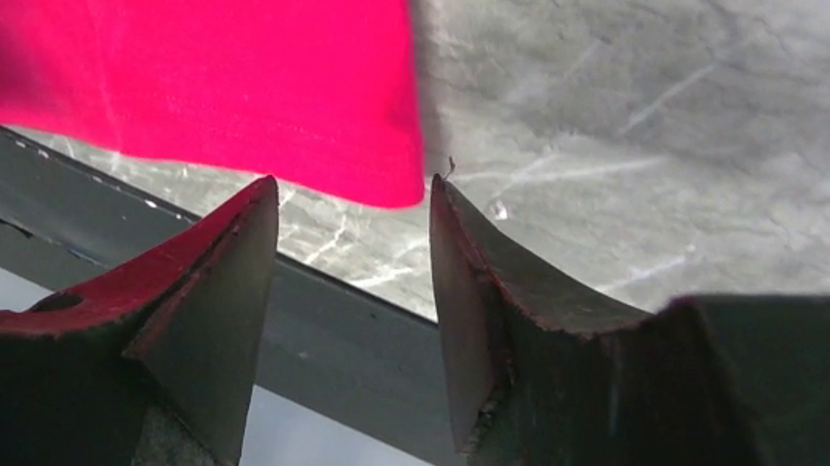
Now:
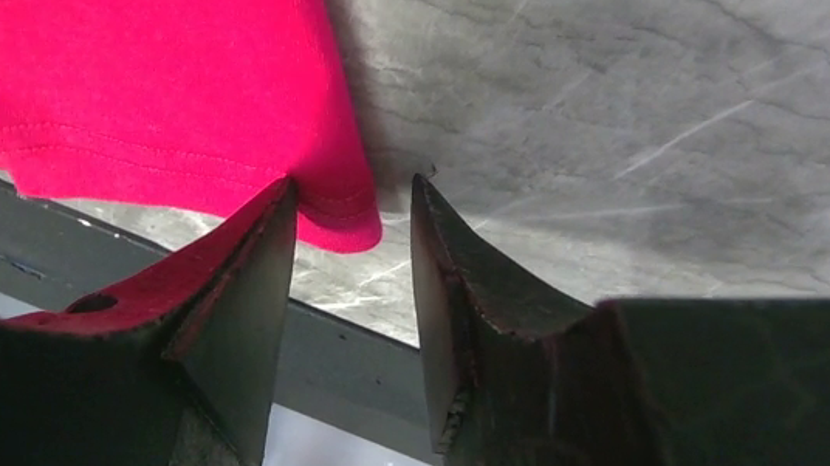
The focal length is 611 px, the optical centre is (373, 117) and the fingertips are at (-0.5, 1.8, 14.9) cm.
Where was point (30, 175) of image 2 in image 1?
[135, 139]
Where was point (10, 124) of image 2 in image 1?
[126, 93]
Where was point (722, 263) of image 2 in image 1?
[701, 212]
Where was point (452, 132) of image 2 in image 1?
[492, 98]
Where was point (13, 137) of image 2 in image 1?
[126, 104]
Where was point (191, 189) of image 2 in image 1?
[266, 154]
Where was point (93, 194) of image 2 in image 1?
[184, 157]
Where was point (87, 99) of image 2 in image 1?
[195, 71]
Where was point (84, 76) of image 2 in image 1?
[197, 50]
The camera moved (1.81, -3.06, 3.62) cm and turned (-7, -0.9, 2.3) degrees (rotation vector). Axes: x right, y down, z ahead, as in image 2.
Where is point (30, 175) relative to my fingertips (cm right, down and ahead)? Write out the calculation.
In image 1: (135, 139)
Lens distortion: small
Corrected for the turn = (135, 139) rotated by (7, 0.9, -2.3) degrees = (145, 74)
Parallax in x = 145 - 30 = 115 px
Pixels from centre = 145 - 373 = -228 px
Depth = (focal length · move right - pixels from centre · move ahead) / parallax = (611 · 1.81 - (-228) · 3.62) / 115 = (1105.91 - (-825.36)) / 115 = 1931.27 / 115 = 16.8 cm
Right of the camera = (x - centre x) · depth / focal length = (30 - 373) · 16.8 / 611 = -9.4 cm
Down from the camera = (y - centre y) · depth / focal length = (175 - 117) · 16.8 / 611 = 1.6 cm
Offset = (right, down, depth) - fingertips = (-9.4, 1.6, 16.8) - (-0.5, 1.8, 14.9) = (-8.9, -0.2, 1.9) cm
Between the fingers? no
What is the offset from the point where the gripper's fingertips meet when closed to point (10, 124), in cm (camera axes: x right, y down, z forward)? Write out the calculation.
In image 1: (126, 93)
Lens distortion: small
Corrected for the turn = (126, 93) rotated by (7, 0.9, -2.3) degrees = (132, 28)
Parallax in x = 132 - 10 = 122 px
Pixels from centre = 132 - 373 = -241 px
Depth = (focal length · move right - pixels from centre · move ahead) / parallax = (611 · 1.81 - (-241) · 3.62) / 122 = (1105.91 - (-872.42)) / 122 = 1978.33 / 122 = 16.2 cm
Right of the camera ≈ -9.8 cm
Down from the camera ≈ 0.2 cm
Offset = (right, down, depth) - fingertips = (-9.8, 0.2, 16.2) - (-0.5, 1.8, 14.9) = (-9.3, -1.6, 1.3) cm
Between the fingers? no
